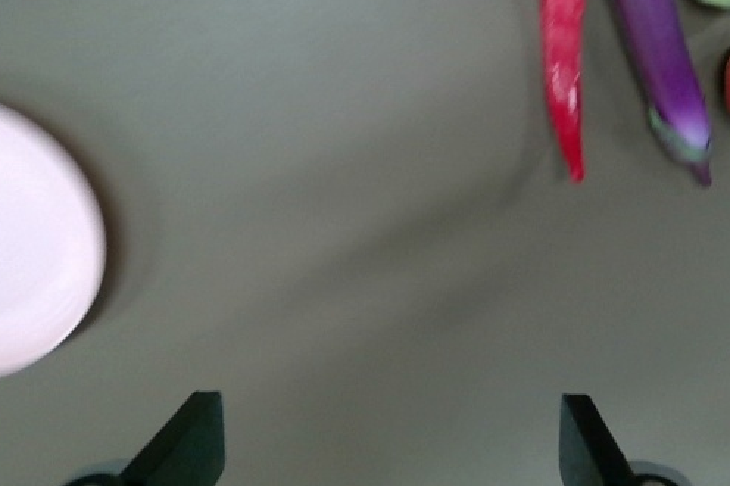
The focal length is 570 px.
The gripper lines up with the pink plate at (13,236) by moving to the left.
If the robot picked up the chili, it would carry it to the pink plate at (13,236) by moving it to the left in the frame.
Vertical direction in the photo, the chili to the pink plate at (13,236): down.
